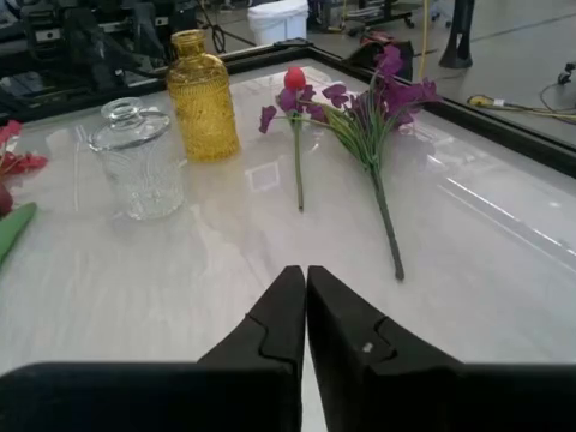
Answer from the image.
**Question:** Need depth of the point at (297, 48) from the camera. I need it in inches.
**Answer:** Approximately 28.4 inches.

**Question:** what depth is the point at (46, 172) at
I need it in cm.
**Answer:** Somewhere near 43.2 centimeters.

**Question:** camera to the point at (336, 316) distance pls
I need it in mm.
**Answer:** Its depth is about 75 millimeters.

